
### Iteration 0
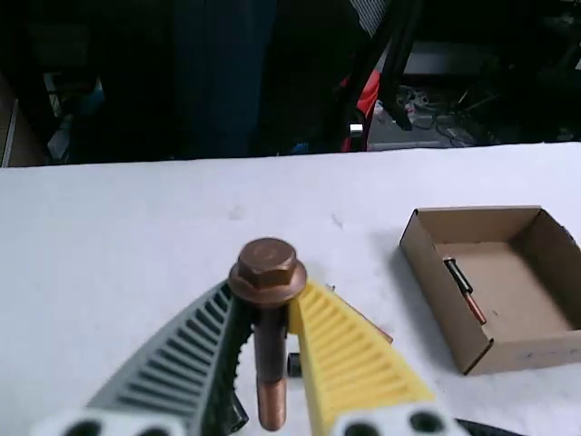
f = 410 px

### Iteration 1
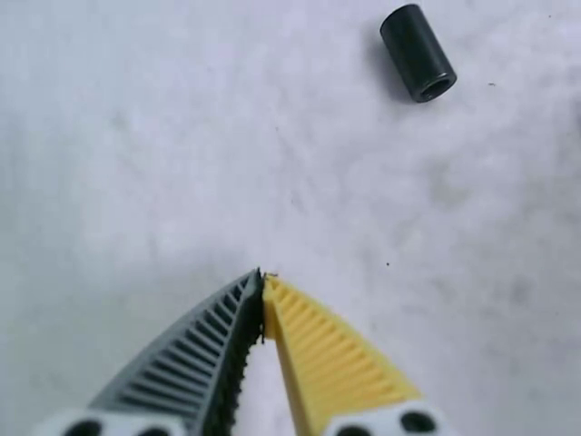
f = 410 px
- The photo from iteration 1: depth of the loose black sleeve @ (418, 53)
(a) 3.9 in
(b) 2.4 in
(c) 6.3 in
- (c) 6.3 in
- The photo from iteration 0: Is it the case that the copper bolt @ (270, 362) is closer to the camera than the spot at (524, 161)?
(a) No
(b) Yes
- (b) Yes
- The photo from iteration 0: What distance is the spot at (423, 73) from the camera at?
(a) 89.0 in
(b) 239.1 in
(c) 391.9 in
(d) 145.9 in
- (a) 89.0 in
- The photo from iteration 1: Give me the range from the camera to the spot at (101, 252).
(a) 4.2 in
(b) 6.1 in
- (b) 6.1 in
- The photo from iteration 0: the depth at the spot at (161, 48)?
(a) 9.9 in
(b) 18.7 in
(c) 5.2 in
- (b) 18.7 in
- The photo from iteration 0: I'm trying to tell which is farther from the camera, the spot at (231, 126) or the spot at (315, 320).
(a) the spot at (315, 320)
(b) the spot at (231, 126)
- (b) the spot at (231, 126)
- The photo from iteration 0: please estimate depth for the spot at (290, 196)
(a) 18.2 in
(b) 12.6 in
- (a) 18.2 in
